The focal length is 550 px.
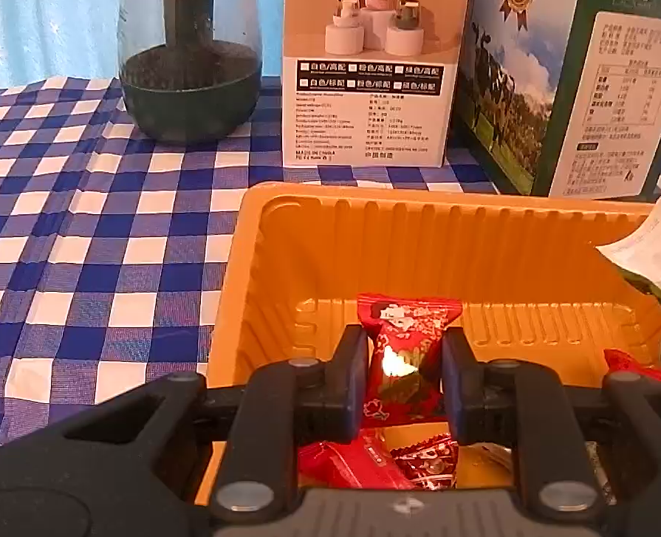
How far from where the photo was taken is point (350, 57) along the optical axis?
380 millimetres

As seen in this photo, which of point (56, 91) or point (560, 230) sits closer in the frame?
point (560, 230)

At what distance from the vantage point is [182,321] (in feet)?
1.034

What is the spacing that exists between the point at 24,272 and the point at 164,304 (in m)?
0.109

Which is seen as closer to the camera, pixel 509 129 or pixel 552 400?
pixel 552 400

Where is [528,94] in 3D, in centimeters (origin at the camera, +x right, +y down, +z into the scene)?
(13.7, -12.0, 35.1)

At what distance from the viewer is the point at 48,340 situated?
0.295 meters

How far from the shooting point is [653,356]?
0.962 feet

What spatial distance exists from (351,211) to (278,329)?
7.4 centimetres

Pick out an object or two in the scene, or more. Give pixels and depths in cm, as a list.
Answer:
- red wrapped candy (408, 336): 15.0 cm
- orange tray (304, 255): 31.0 cm
- loose red candies (378, 465): 22.1 cm
- checked tablecloth (53, 240): 35.7 cm

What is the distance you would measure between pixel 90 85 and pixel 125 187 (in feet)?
0.710

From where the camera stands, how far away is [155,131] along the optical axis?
0.440 meters

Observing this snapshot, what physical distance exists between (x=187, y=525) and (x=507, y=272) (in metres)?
0.284

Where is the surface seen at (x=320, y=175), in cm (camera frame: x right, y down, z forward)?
(-0.8, -7.3, 43.2)

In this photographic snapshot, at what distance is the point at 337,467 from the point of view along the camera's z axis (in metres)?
0.223

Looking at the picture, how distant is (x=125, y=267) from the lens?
0.344m

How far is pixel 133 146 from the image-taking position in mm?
451

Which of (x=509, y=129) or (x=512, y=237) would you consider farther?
(x=509, y=129)
